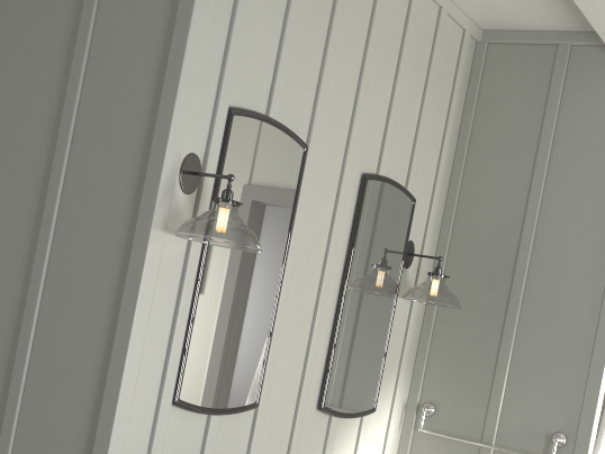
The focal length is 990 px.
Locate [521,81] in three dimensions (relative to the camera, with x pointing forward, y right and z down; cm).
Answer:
(403, 88, -58)

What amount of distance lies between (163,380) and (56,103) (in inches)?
32.6

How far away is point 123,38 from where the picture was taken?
2732 millimetres

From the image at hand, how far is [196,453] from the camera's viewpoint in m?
2.83

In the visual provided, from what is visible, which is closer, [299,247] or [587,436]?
[299,247]

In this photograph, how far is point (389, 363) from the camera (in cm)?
383

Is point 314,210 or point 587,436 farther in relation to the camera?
point 587,436

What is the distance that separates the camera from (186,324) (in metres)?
2.71

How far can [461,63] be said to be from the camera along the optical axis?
4.02 meters

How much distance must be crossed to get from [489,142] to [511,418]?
111 centimetres

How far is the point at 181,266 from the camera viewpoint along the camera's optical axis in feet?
8.82

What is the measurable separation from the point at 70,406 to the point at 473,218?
199 cm

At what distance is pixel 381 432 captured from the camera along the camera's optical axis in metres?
3.84

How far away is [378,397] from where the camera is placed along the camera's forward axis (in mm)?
3732

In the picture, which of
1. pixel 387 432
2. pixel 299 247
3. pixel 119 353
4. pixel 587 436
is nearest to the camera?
pixel 119 353

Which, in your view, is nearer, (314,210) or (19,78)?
(19,78)

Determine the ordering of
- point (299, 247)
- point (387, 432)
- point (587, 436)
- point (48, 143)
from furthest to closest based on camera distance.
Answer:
1. point (387, 432)
2. point (587, 436)
3. point (299, 247)
4. point (48, 143)

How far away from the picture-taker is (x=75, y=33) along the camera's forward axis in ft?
9.28

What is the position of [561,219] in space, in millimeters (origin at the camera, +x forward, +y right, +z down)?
(3835, 1000, -27)

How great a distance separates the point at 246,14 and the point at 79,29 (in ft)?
1.52

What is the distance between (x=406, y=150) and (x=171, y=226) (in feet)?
4.42

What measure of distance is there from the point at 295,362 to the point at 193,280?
2.15 feet

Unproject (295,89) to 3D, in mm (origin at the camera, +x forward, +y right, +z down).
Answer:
(3058, -20, -413)
